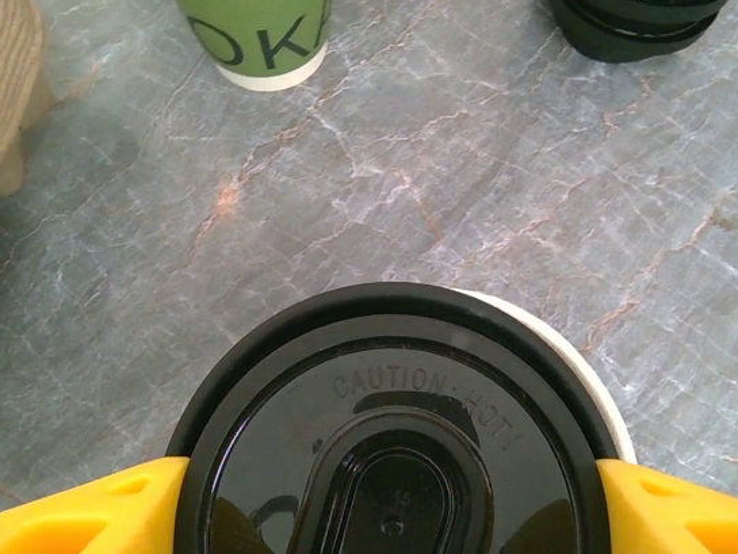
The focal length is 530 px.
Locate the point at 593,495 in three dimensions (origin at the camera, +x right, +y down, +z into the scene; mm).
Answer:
(36, 35, 83)

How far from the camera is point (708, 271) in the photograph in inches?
9.51

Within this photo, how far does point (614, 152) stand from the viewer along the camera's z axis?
0.857 ft

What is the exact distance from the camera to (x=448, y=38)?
28.3 cm

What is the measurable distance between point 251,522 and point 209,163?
209 mm

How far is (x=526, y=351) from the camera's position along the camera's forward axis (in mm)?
93

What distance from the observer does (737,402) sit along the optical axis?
8.76 inches

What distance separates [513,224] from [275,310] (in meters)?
0.117

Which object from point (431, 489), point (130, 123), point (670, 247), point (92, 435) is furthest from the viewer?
point (130, 123)

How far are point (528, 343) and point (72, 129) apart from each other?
259 mm

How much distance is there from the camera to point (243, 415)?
8.8cm

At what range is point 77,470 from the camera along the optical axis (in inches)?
8.49

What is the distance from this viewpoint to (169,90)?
27.3cm

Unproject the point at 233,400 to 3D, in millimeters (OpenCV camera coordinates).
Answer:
(-22, 20, 88)

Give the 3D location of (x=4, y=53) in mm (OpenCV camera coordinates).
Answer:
(-137, -84, 205)

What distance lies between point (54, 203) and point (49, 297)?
46 mm

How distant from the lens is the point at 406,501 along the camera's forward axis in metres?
0.083

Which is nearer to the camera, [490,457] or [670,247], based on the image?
[490,457]

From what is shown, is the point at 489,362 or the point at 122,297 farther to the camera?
the point at 122,297

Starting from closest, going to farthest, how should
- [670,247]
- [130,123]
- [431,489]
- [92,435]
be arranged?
[431,489], [92,435], [670,247], [130,123]

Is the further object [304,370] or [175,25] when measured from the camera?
[175,25]

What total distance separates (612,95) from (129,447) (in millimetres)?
283

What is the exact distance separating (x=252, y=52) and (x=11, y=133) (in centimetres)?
10.2
